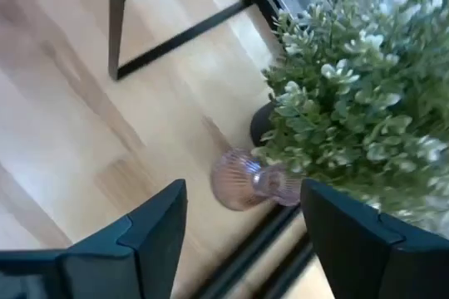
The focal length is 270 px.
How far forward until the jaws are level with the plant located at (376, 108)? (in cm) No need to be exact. 4
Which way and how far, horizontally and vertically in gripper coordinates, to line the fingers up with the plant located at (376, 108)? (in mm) 68 right and 27 up
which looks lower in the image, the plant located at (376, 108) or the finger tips the finger tips
